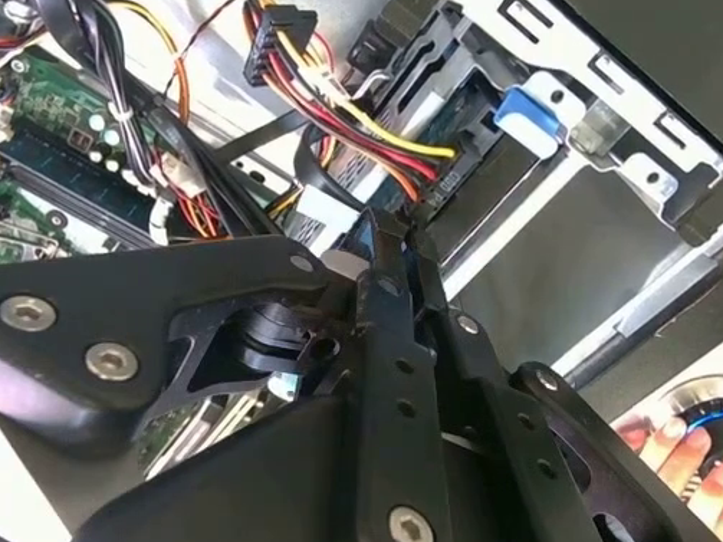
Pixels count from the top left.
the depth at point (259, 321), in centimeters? ~10.5 cm
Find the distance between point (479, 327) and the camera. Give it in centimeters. ~12.6 cm
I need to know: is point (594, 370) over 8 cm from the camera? yes
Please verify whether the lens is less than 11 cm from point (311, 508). yes
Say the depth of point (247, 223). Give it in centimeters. ~24.9 cm
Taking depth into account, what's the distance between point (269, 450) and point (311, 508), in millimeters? ~9 mm
